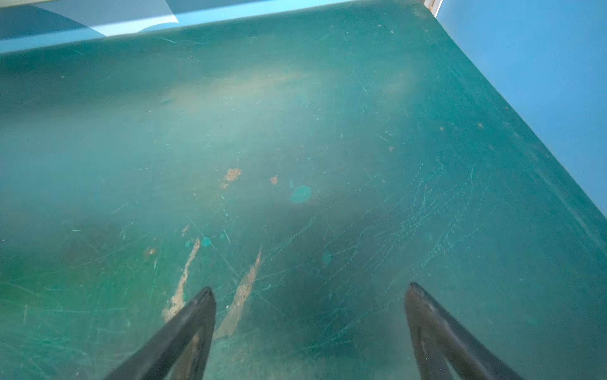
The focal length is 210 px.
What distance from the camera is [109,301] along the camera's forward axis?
0.517ft

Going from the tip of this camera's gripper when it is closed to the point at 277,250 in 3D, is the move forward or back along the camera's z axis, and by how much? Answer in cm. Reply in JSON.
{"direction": "forward", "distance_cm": 7.4}

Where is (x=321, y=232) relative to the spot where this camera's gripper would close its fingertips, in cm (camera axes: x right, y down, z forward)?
(1.4, -0.6, 7.8)

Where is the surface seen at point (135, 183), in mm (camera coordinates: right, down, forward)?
(-164, 9, 205)

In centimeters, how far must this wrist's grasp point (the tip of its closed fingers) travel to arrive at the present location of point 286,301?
6.8

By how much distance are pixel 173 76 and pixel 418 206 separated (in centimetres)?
32.1

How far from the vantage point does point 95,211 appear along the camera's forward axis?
0.193m

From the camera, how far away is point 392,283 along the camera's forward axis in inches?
6.03

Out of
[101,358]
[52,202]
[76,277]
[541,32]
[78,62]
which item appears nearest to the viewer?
[101,358]

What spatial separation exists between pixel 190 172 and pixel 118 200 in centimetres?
6.7

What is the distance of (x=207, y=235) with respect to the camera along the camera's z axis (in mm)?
177

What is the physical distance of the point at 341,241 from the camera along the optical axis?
0.169 m

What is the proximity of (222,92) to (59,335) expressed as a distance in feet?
0.778

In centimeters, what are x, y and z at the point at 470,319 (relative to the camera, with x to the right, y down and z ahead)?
(10.9, 9.0, 14.1)

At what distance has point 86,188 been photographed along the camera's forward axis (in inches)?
8.05

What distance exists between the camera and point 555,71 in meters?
0.225

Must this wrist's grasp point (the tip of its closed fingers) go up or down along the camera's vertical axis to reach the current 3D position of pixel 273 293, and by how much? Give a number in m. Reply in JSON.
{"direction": "down", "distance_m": 0.030}

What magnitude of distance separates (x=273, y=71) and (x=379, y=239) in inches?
8.80

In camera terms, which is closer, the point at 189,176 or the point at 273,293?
the point at 273,293

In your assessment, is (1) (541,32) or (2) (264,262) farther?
(1) (541,32)

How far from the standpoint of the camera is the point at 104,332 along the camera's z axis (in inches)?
5.84

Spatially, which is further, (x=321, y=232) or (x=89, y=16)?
(x=89, y=16)

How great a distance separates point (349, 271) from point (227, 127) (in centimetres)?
18.1

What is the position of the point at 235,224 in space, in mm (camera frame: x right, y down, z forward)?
(-59, 40, 180)

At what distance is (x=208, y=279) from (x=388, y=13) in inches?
15.58

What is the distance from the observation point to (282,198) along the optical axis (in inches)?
7.45

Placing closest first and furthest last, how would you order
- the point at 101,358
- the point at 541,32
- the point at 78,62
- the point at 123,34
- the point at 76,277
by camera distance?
the point at 101,358
the point at 76,277
the point at 541,32
the point at 78,62
the point at 123,34
